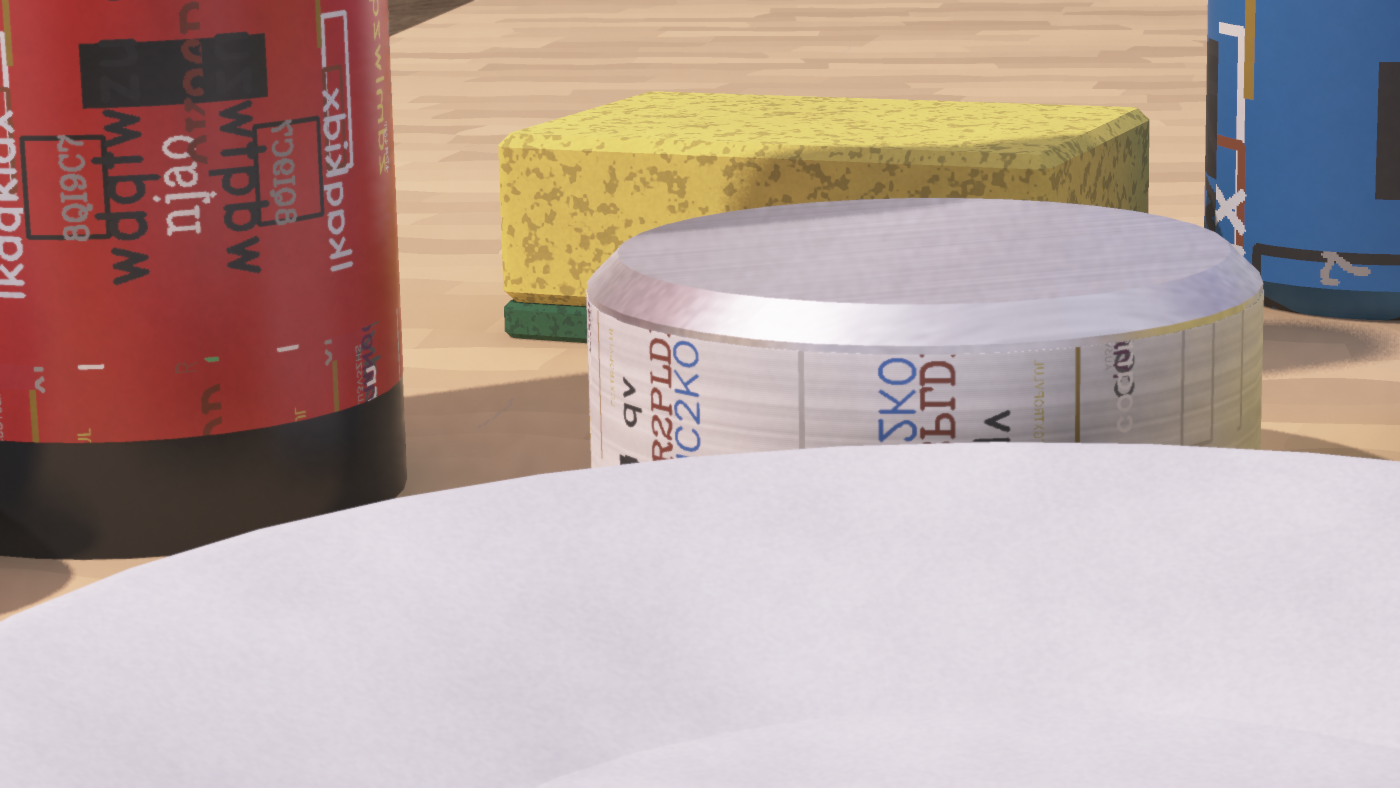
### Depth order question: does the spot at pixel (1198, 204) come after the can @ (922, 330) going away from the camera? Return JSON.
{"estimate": true}

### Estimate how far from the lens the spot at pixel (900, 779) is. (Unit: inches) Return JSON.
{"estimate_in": 11.2}

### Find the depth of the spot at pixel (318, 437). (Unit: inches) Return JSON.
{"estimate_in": 15.3}

